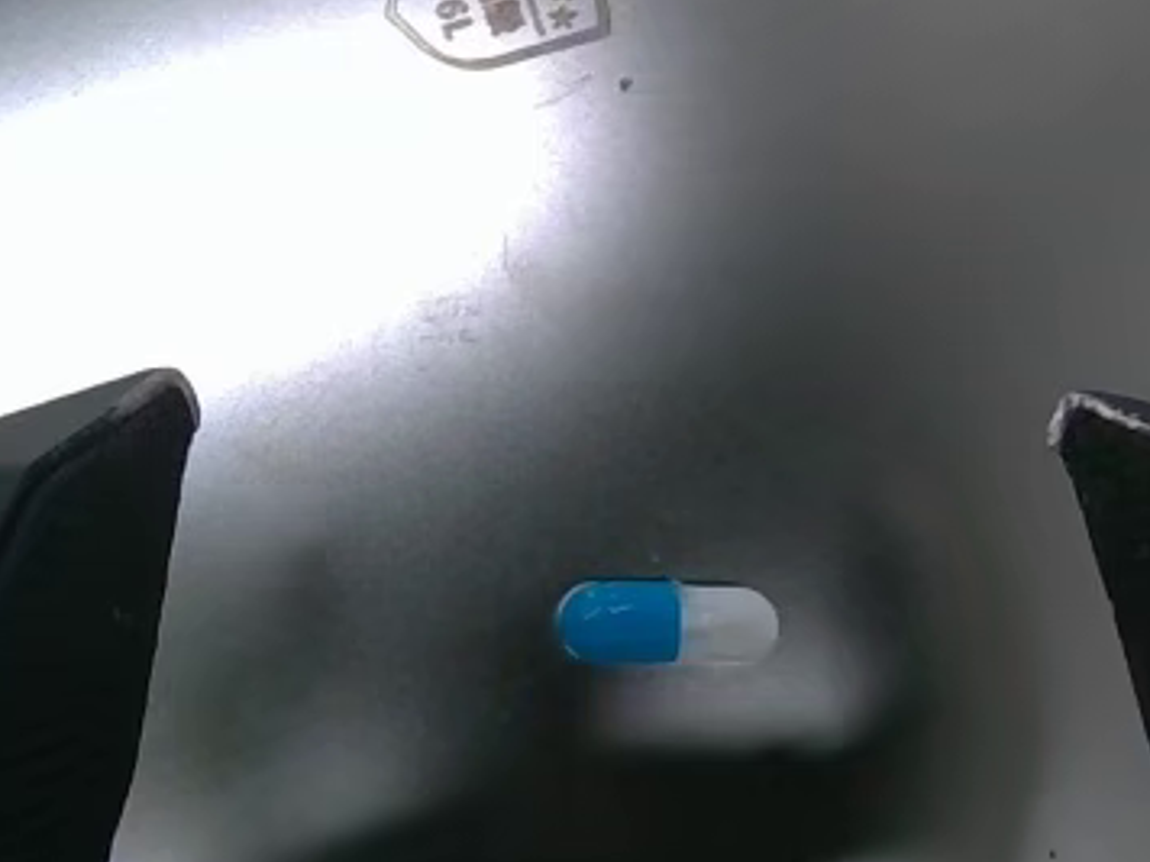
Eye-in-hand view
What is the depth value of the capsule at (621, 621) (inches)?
~4.5 in

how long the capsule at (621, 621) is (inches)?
~0.8 in

